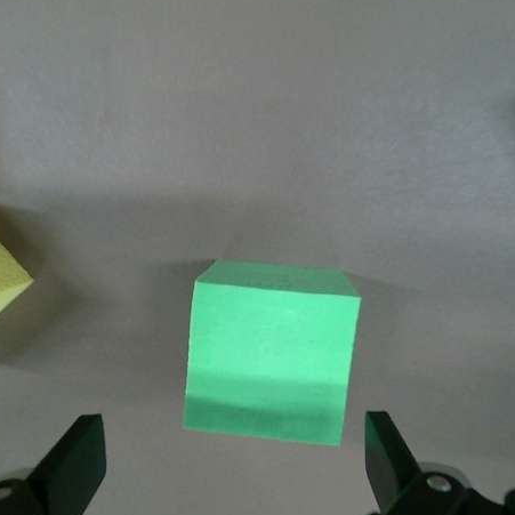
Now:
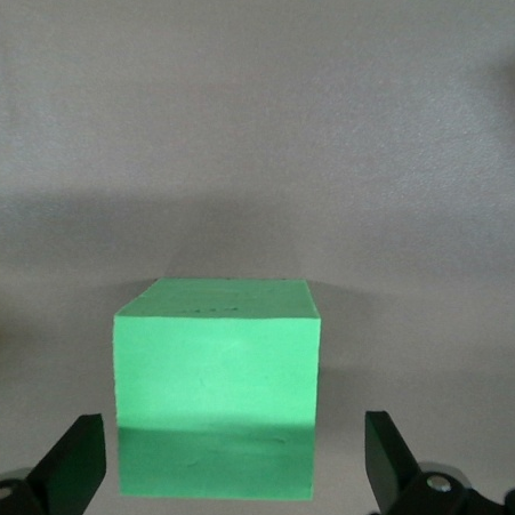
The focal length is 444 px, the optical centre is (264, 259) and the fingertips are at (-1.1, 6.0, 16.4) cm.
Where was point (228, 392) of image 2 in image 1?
[280, 351]
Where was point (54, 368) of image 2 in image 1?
[120, 329]
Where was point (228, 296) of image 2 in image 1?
[281, 276]
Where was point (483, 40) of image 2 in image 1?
[509, 78]
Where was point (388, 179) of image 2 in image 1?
[419, 190]
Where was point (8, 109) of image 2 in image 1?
[103, 108]
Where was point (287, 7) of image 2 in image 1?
[345, 39]
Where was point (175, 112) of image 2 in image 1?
[242, 121]
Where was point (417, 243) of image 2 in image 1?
[439, 247]
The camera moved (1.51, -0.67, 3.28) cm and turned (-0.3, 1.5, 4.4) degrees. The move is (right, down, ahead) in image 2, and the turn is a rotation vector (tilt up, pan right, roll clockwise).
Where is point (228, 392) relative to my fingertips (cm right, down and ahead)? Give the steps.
Same point in image 1: (280, 351)
Lens distortion: small
Corrected for the turn = (280, 351) rotated by (0.3, -1.5, -4.4) degrees = (275, 347)
Parallax in x = 275 - 228 = 47 px
Pixels from centre = 275 - 264 = 11 px
Depth = (focal length * move right - pixels from centre * move ahead) / parallax = (444 * 1.51 - 11 * 3.28) / 47 = (670.44 - 36.08) / 47 = 634.36 / 47 = 13.5 cm
Right of the camera = (x - centre x) * depth / focal length = (228 - 264) * 13.5 / 444 = -1.1 cm
Down from the camera = (y - centre y) * depth / focal length = (392 - 259) * 13.5 / 444 = 4.0 cm
Offset = (right, down, depth) - fingertips = (-1.1, 4.0, 13.5) - (-1.1, 6.0, 16.4) = (0.0, -2.0, -2.9) cm
Between the fingers? no
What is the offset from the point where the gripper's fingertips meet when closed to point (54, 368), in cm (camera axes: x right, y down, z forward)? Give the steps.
Same point in image 1: (120, 329)
Lens distortion: small
Corrected for the turn = (120, 329) rotated by (0.3, -1.5, -4.4) degrees = (113, 339)
Parallax in x = 113 - 54 = 59 px
Pixels from centre = 113 - 264 = -151 px
Depth = (focal length * move right - pixels from centre * move ahead) / parallax = (444 * 1.51 - (-151) * 3.28) / 59 = (670.44 - (-495.28)) / 59 = 1165.72 / 59 = 19.8 cm
Right of the camera = (x - centre x) * depth / focal length = (54 - 264) * 19.8 / 444 = -9.4 cm
Down from the camera = (y - centre y) * depth / focal length = (368 - 259) * 19.8 / 444 = 4.9 cm
Offset = (right, down, depth) - fingertips = (-9.4, 4.9, 19.8) - (-1.1, 6.0, 16.4) = (-8.3, -1.1, 3.4) cm
Between the fingers? no
